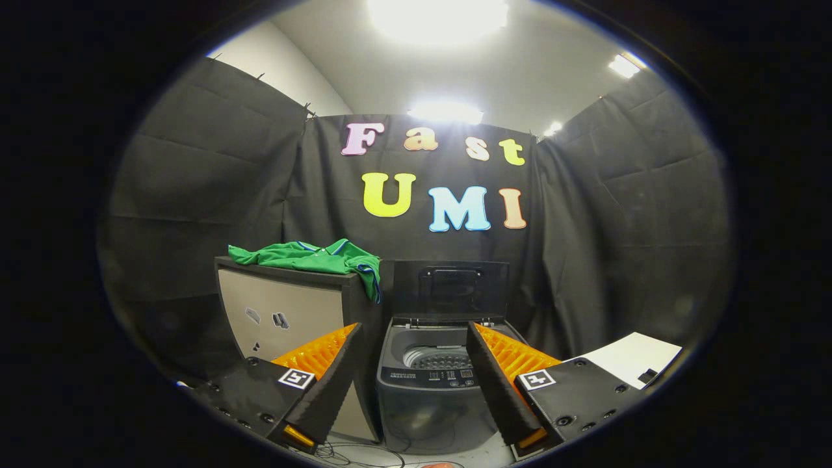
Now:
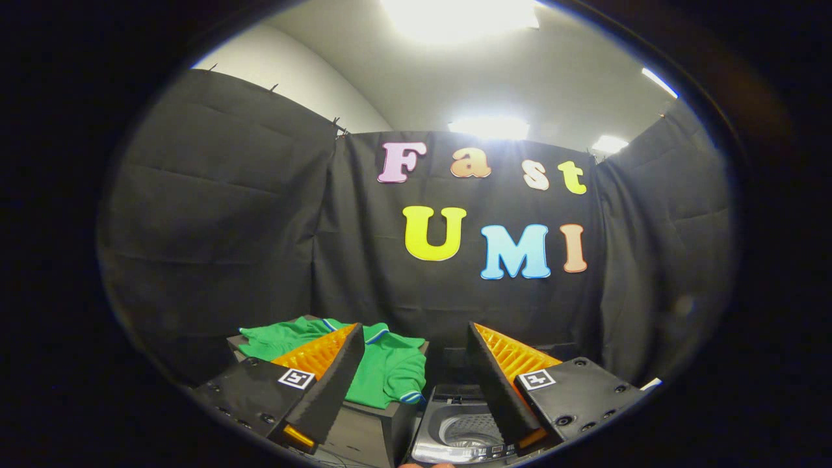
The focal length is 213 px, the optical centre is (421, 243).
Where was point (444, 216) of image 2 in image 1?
[397, 180]
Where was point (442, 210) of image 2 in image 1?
[395, 176]
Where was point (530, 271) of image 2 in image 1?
[472, 224]
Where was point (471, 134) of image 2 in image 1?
[423, 117]
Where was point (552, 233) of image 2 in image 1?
[491, 194]
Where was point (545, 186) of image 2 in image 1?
[485, 157]
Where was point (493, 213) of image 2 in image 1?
[439, 178]
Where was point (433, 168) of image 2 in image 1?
[389, 143]
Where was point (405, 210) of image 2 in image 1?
[364, 176]
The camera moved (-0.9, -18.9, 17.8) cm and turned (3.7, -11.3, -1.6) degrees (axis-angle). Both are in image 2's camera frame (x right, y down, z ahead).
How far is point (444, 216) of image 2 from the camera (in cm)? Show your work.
In image 1: (397, 180)
Lens distortion: too large to triangulate
Estimated depth: about 106.6 cm
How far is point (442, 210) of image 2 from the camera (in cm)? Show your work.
In image 1: (395, 176)
Lens distortion: too large to triangulate
Estimated depth: about 107.2 cm
